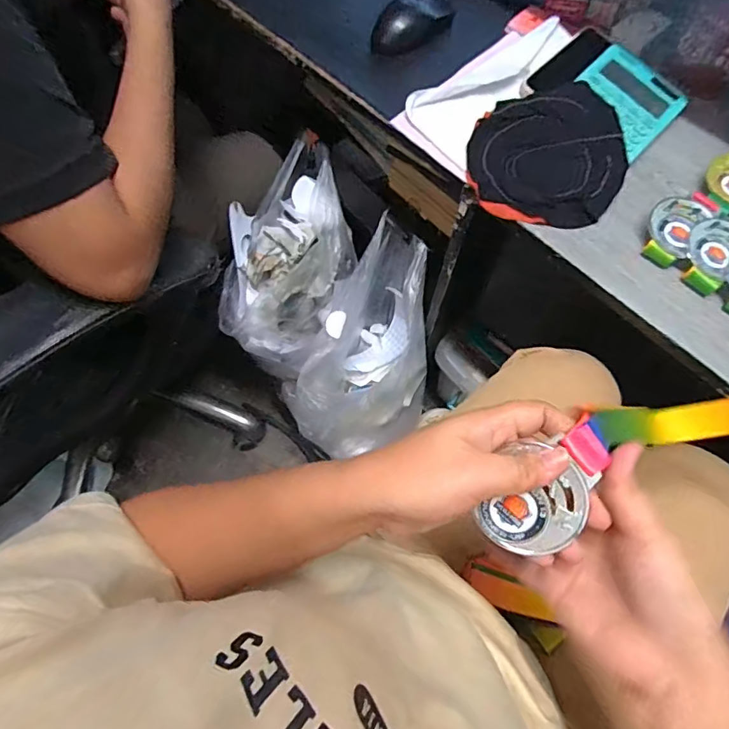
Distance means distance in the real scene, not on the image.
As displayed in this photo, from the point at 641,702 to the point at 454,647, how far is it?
0.121m

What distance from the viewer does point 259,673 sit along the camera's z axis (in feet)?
0.749

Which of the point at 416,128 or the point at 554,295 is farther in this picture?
the point at 554,295

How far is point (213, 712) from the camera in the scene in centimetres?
20.6

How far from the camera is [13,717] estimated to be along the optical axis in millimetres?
179

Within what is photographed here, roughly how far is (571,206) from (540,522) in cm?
32.6

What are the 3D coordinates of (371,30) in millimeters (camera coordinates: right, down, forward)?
(9, -409, 588)

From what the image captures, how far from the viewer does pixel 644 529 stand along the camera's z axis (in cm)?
26.3

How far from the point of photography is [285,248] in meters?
0.721

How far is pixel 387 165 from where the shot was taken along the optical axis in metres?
0.668

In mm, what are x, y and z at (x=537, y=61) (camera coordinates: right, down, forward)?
(194, -341, 539)

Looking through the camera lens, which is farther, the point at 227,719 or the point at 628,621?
the point at 628,621

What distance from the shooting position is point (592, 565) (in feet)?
0.972

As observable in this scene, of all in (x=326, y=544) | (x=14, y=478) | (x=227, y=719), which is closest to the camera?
(x=227, y=719)

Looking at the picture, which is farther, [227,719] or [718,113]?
[718,113]

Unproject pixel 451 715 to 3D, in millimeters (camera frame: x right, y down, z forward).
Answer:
(49, 194, 287)

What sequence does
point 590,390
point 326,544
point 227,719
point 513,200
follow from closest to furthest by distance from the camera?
point 227,719 → point 326,544 → point 513,200 → point 590,390

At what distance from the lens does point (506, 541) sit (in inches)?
11.66

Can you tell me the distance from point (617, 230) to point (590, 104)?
0.137 meters

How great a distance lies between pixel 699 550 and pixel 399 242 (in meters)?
0.490

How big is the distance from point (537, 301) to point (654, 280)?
0.296 metres

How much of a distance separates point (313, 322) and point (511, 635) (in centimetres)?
45.9

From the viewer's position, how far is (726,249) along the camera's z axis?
444mm
